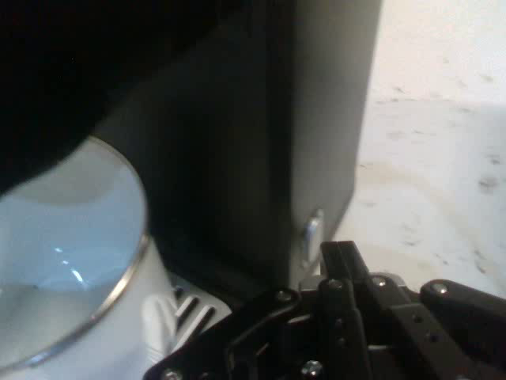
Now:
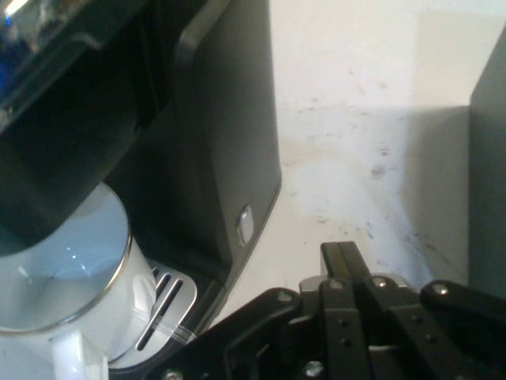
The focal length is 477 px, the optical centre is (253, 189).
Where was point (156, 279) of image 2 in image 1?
[178, 302]
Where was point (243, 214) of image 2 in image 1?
[314, 221]
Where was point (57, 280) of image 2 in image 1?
[41, 291]
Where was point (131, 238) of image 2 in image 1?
[148, 238]
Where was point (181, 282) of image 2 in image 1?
[213, 310]
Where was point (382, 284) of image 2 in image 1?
on the gripper
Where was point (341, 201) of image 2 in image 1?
[437, 219]
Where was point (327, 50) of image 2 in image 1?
[414, 33]
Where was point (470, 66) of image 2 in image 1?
out of view
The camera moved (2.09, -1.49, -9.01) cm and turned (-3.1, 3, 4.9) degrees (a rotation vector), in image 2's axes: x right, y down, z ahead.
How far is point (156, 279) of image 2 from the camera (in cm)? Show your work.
In image 1: (178, 302)
Lens distortion: small
Corrected for the turn = (178, 302) rotated by (3.1, -3, -4.9) degrees = (162, 283)
Shift in x = 162 - 156 = 6 px, too small to triangulate
Depth ≈ 31.0 cm
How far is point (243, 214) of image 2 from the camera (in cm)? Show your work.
In image 1: (314, 221)
Lens distortion: small
Corrected for the turn = (314, 221) rotated by (3.1, -3, -4.9) degrees = (290, 191)
Shift in x = 290 - 243 = 47 px
Pixels from centre = 290 - 253 = 37 px
Depth = (focal length × move right - pixels from centre × move ahead) / shift = (477 × 2.09 - 37 × (-9.01)) / 47 = (996.93 - (-333.37)) / 47 = 1330.3 / 47 = 28.3 cm
